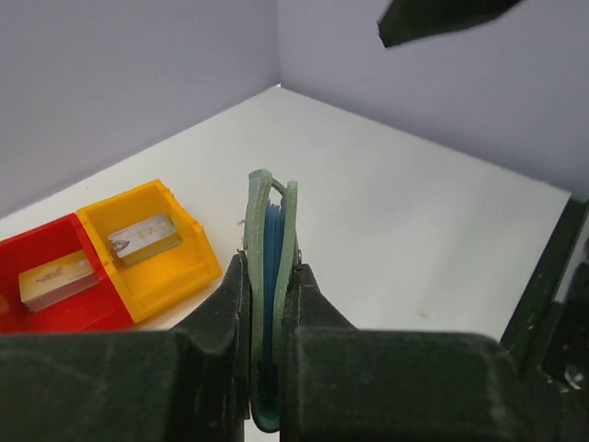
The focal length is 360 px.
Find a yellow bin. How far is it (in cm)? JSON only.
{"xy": [148, 292], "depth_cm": 43.0}
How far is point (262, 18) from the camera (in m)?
0.838
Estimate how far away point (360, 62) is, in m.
0.787
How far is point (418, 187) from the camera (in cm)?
62.1
